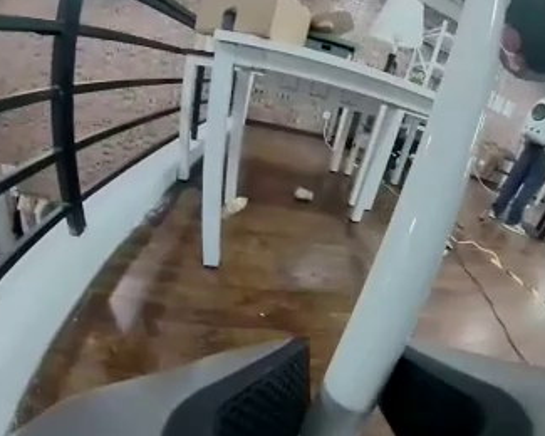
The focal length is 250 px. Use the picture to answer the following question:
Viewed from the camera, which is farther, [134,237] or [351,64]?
[134,237]

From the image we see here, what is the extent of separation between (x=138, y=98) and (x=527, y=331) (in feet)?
15.60

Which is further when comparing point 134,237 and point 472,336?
point 134,237

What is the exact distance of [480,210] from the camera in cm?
219.0

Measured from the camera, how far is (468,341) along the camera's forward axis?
2.387 feet

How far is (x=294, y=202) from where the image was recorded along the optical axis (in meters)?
1.57

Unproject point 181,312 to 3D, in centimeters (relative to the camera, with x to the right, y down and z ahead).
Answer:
(-28.8, 28.9, 77.3)

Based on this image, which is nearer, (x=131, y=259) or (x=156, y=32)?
(x=131, y=259)

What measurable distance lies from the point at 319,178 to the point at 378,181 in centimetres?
58.4

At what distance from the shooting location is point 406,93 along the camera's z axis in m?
0.63

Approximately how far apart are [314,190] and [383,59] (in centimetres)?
266.4

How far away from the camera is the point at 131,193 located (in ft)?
3.72

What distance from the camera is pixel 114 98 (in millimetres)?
3442

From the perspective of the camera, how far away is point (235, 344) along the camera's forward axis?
69.7 cm

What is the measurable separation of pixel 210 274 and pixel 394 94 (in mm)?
868

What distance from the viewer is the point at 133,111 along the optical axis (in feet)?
11.66

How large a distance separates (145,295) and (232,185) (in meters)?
0.72

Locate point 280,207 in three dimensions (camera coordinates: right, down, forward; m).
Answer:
(0.047, -0.064, 1.487)

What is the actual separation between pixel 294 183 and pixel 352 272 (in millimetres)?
956

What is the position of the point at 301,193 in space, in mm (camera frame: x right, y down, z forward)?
(177, -155, 1598)

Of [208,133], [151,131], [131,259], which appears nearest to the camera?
[208,133]

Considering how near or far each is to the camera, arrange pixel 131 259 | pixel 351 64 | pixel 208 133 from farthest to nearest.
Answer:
pixel 131 259 > pixel 208 133 > pixel 351 64

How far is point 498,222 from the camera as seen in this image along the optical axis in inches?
77.99
